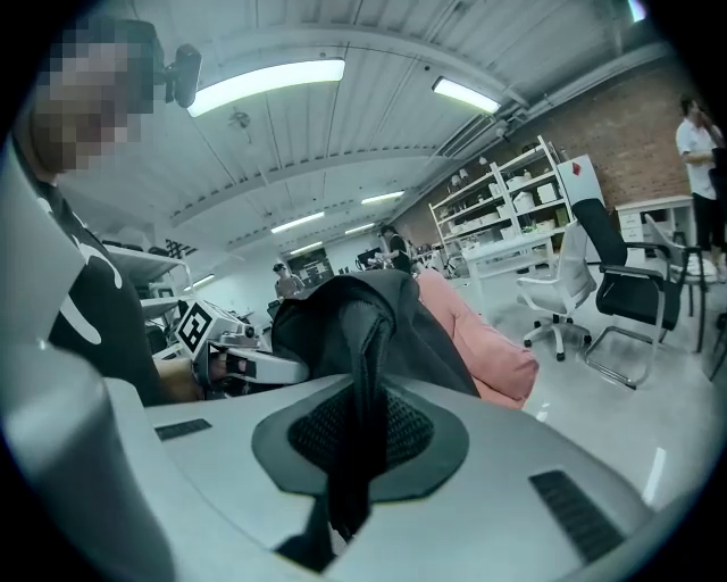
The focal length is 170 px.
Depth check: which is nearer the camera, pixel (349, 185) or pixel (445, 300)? Pixel (445, 300) is in front.
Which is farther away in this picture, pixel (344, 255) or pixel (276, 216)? Pixel (344, 255) sits farther back.
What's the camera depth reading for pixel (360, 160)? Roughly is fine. Roughly 2.5 m.
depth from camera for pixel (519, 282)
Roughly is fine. It's 1.0 m away.
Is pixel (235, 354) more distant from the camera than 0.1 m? Yes
